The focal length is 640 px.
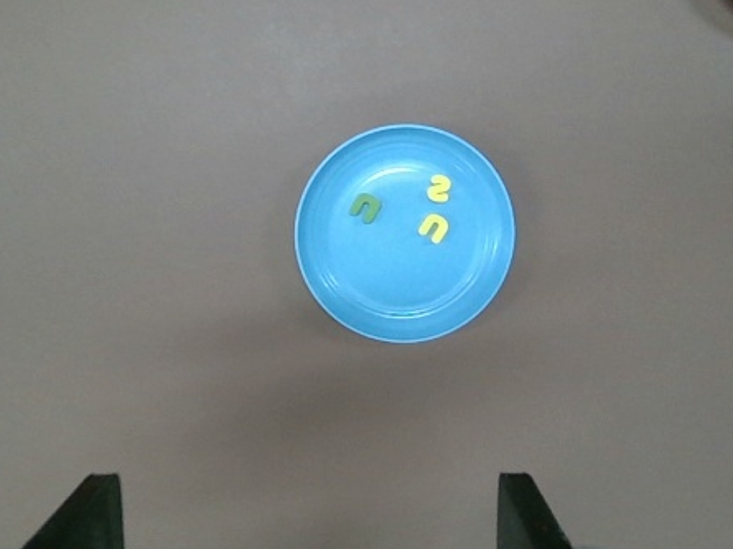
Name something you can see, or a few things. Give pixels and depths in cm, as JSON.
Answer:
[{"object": "blue plate", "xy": [364, 289], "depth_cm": 59.9}]

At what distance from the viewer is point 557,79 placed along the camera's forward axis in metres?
0.577

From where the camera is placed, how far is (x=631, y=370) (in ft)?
2.073

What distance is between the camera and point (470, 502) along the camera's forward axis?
65.2 centimetres

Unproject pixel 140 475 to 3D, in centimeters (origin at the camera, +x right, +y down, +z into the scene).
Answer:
(-22.4, 19.9, 63.5)

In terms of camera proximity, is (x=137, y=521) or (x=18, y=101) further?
(x=137, y=521)

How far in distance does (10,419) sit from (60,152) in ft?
0.873

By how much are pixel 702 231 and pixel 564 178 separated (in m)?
0.144

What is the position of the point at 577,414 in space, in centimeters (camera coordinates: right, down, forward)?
(20.8, 13.7, 63.9)

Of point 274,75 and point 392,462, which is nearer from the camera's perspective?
point 274,75

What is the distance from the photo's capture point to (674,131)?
23.21 inches

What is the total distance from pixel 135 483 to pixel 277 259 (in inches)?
10.55

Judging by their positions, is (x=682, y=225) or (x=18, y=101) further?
(x=682, y=225)

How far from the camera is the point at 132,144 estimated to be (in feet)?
1.883

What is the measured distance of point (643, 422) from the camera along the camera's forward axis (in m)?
0.643

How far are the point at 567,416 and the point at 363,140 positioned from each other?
335 mm

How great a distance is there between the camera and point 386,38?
0.565 metres

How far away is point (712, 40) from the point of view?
575 millimetres
